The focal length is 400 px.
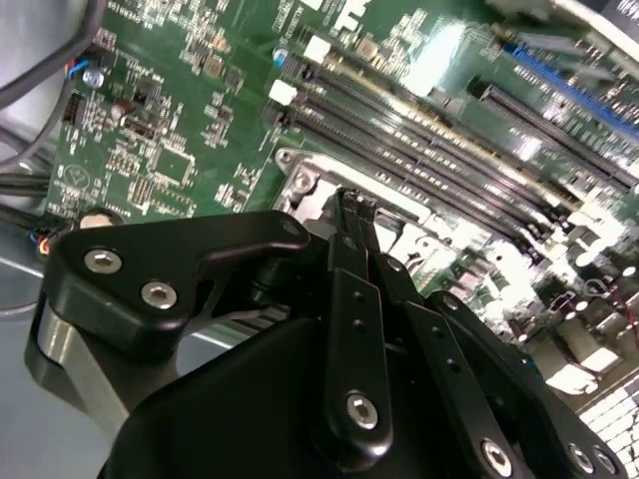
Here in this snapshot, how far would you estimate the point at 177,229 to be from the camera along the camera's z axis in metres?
0.09

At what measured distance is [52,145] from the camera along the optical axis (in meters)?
0.20

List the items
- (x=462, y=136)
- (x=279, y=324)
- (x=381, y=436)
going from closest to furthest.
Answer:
(x=381, y=436)
(x=279, y=324)
(x=462, y=136)

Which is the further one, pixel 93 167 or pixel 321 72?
pixel 93 167

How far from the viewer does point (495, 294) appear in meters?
0.22

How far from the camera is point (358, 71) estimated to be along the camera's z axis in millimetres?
163

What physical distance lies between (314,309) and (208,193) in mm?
113

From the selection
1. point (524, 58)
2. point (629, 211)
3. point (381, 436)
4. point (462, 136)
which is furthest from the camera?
point (629, 211)

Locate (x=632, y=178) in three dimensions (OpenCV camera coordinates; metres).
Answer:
(0.142, -0.026, 0.177)

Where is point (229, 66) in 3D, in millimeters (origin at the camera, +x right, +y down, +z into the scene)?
(-37, -71, 164)

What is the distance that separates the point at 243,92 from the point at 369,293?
0.11 meters

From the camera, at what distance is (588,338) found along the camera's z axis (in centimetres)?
21.6

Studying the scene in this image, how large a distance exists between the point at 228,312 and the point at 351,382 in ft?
0.16

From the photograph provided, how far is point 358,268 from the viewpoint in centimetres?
11.4

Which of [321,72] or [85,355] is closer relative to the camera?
[85,355]

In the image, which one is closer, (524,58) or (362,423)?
(362,423)

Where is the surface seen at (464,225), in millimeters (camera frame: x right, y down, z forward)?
(75, -6, 202)

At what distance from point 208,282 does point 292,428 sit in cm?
4.4

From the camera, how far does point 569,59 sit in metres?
0.12

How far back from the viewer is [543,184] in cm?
18.7

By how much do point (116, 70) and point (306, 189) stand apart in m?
0.10

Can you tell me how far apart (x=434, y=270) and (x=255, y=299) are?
0.438 feet

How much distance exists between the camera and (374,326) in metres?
0.09
